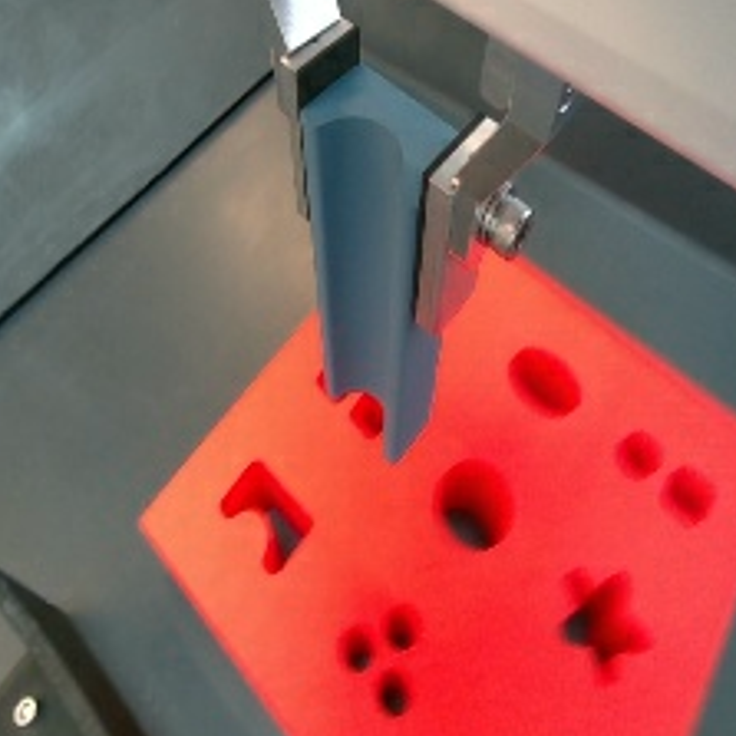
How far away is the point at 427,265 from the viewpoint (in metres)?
0.12

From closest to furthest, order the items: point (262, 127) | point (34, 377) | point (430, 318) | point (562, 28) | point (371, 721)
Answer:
1. point (562, 28)
2. point (430, 318)
3. point (371, 721)
4. point (34, 377)
5. point (262, 127)

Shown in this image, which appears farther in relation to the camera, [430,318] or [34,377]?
[34,377]

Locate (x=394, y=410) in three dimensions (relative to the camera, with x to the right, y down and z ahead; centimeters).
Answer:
(0.8, 1.0, 16.2)

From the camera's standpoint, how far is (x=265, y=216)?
0.40 metres

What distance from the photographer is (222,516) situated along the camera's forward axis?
0.818 ft

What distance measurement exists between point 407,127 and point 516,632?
0.573ft

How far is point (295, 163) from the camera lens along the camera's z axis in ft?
0.45

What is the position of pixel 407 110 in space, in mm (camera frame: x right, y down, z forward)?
(10, -48, 125)

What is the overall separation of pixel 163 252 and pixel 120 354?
72 mm

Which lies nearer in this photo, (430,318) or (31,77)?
(430,318)

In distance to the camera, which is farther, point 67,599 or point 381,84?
point 67,599

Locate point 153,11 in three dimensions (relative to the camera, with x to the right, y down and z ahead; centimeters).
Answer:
(-17.7, -22.1, 41.1)

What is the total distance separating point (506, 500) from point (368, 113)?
17.6 cm

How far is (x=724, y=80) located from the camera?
6.4 cm

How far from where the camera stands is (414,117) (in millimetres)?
124

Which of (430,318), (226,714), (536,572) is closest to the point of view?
(430,318)

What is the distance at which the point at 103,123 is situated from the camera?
0.39m

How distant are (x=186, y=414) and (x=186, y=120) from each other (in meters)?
0.21

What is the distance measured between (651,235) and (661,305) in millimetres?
49

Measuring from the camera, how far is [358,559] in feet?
0.79

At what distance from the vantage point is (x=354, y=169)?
0.14 meters

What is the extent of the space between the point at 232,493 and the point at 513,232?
192 millimetres
